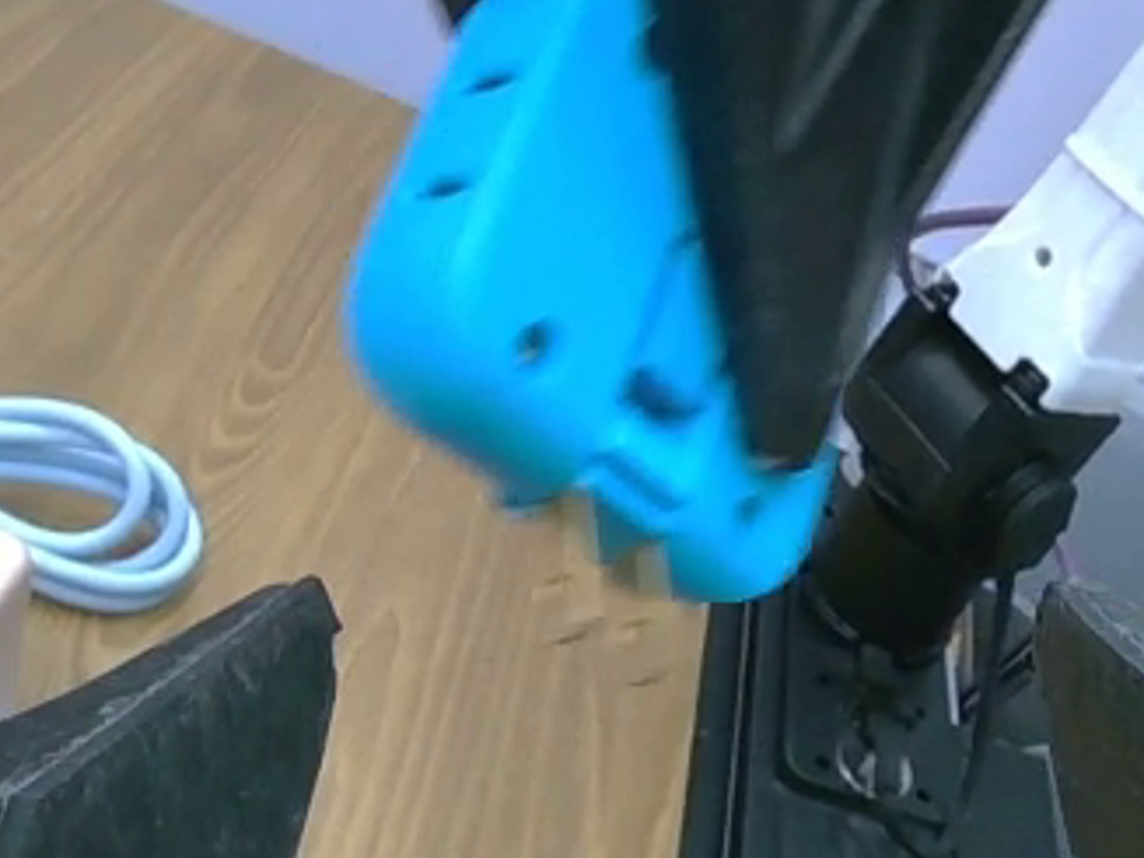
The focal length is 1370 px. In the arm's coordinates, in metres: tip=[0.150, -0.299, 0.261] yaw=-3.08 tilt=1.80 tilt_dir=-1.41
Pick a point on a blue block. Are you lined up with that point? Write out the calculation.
Blue block: pixel (530, 295)
Spot straight below the gripper: below the picture
Gap right in the picture ≈ -0.027 m
Gap up in the picture ≈ 0.002 m
Picture right, in the arm's axes = (cos(yaw), sin(yaw)) = (cos(-3.08), sin(-3.08)) = (-0.998, -0.062)
Picture up, in the arm's axes = (-sin(yaw), cos(yaw)) = (0.062, -0.998)
Move = gap right × picture right + gap up × picture up = -0.027 × (-0.998, -0.062) + 0.002 × (0.062, -0.998) = (0.027, 0.000) m
New position = tip + move = (0.150, -0.299) + (0.027, 0.000) = (0.177, -0.299) m
Distance to move = √(0.027² + 0.000²) = 0.027 m
Lined up (within 0.02 m)? 0.027 ≥ 0.02, so no
